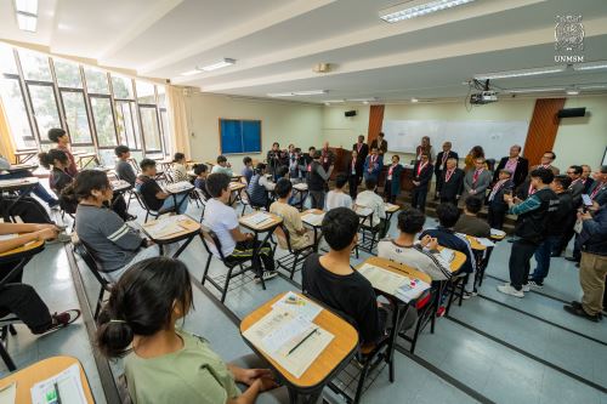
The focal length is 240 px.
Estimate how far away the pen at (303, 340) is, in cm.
108.3
